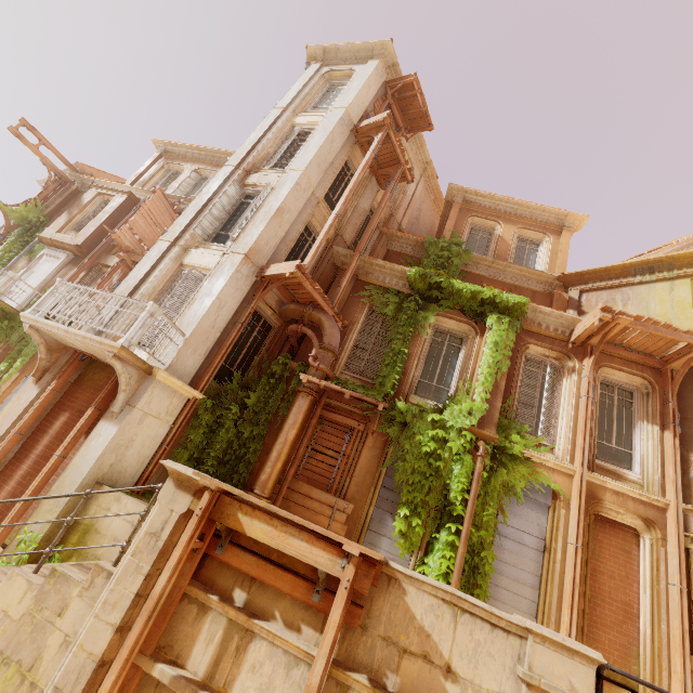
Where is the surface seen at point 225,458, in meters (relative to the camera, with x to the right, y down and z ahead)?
(-3.09, 2.87, 8.86)

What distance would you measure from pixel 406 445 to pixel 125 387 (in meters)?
6.74

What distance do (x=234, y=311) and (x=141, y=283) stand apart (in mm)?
2996

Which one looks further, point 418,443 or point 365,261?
point 365,261

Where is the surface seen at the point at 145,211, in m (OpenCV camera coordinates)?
(-9.09, -6.10, 15.68)

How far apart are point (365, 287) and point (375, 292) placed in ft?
1.28

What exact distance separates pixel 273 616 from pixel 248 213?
1024 centimetres

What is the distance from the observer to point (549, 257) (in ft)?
50.7

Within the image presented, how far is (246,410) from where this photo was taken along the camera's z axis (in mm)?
9344

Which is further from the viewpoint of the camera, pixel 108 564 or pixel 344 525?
pixel 344 525

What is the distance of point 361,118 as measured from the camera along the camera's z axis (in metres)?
13.9

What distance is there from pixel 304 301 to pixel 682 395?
11321 mm

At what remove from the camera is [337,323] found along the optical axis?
10812 millimetres

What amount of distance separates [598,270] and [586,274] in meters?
0.42

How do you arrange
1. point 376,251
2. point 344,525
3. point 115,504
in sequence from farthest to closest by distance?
point 376,251 → point 344,525 → point 115,504

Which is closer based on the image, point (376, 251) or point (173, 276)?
point (173, 276)

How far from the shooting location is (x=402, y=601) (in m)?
3.70

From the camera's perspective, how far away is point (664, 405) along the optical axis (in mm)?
9805

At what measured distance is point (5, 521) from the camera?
649 cm

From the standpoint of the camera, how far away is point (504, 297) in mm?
10805

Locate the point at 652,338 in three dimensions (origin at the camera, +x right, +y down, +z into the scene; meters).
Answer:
(8.64, -0.23, 9.78)

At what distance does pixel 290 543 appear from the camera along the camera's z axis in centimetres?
369

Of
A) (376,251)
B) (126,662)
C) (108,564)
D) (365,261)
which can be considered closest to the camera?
(126,662)
